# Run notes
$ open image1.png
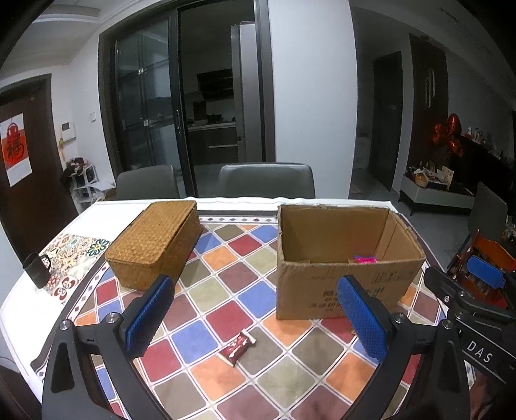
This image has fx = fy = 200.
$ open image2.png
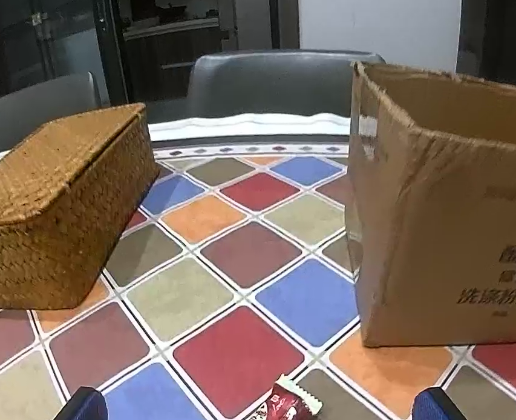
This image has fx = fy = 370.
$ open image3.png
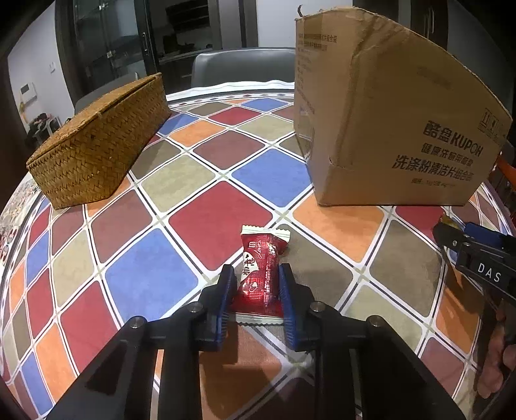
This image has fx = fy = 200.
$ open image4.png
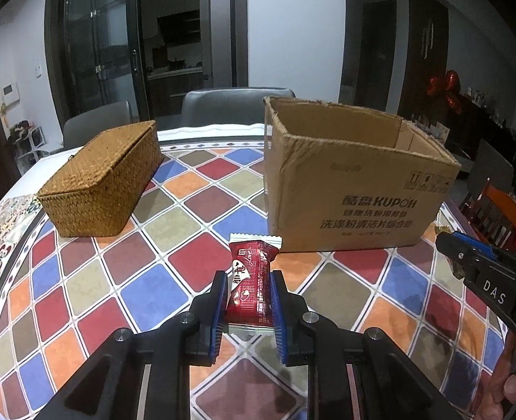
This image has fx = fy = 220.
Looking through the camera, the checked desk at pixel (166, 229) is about 292 mm away.
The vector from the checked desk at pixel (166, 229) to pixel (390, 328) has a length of 319 mm.
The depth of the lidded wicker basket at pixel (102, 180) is 233 mm.
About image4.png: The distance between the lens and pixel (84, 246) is 256 mm.
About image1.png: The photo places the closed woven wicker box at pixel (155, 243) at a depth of 378 mm.
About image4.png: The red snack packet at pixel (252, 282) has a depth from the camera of 107 mm.
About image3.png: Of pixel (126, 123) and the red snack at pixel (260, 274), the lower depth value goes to the red snack at pixel (260, 274).
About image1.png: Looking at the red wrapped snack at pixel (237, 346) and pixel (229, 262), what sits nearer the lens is the red wrapped snack at pixel (237, 346).
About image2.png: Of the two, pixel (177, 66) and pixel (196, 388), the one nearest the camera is pixel (196, 388).
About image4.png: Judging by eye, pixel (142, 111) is 1313 mm from the camera.
